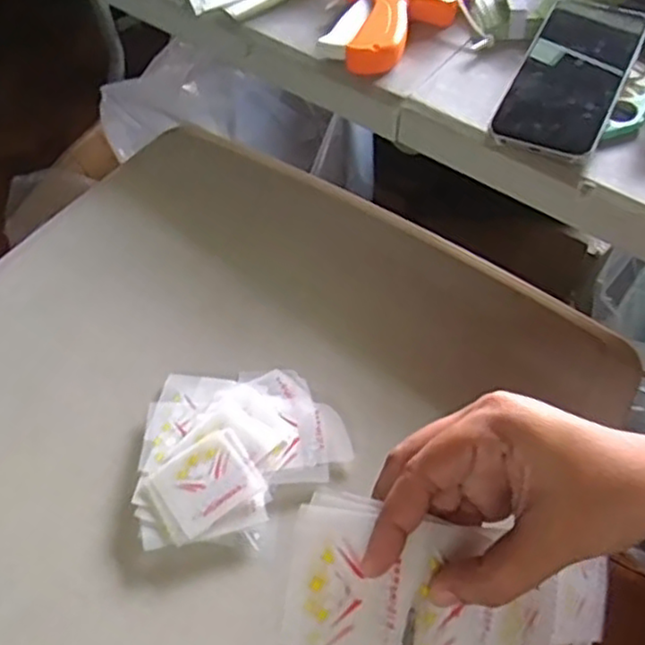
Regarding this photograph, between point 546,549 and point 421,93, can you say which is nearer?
point 546,549

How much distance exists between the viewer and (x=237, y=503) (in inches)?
17.19

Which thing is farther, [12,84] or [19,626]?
[12,84]

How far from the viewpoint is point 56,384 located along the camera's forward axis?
1.648ft

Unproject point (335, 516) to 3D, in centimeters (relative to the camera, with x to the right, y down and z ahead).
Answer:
(0.6, 8.0, 29.0)

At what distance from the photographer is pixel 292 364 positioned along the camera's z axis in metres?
0.498

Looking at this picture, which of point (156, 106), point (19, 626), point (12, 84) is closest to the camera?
point (19, 626)

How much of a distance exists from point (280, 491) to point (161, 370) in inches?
5.11

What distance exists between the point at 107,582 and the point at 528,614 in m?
0.247

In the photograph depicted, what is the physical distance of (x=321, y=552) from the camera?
28.6 cm

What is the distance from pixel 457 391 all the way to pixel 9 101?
51.19 inches

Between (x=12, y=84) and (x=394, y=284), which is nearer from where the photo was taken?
(x=394, y=284)

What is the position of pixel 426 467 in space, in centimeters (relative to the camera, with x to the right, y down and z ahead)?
(4.3, 5.9, 28.3)

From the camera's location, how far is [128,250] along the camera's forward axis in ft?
1.832

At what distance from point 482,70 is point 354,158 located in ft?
0.839

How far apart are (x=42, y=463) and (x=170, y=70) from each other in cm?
50.8

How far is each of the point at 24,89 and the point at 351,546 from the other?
140.6cm

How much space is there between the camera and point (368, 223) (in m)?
0.557

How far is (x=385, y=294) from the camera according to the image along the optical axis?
516mm

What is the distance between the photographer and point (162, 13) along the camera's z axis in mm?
633

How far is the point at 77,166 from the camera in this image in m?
1.064

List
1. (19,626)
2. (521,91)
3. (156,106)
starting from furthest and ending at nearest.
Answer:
(156,106) → (521,91) → (19,626)

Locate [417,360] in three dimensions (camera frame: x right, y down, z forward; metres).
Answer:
(0.068, 0.027, 0.491)
